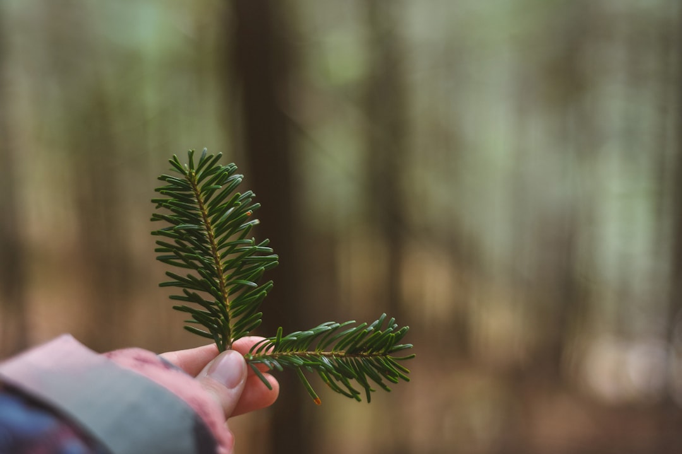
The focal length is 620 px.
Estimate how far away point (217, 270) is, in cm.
25.3
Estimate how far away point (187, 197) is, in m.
0.250
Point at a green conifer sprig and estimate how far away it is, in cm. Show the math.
Position in the image: (241, 294)
Edges: (155, 190), (370, 392)
Apparent size = √((370 − 155)² + (392 − 190)²) = 295 px
True size ≈ 12.0 cm
Depth = focal length × true size ÷ apparent size = 620 × 12.0 ÷ 295 = 25.2 cm
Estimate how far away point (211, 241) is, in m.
0.252
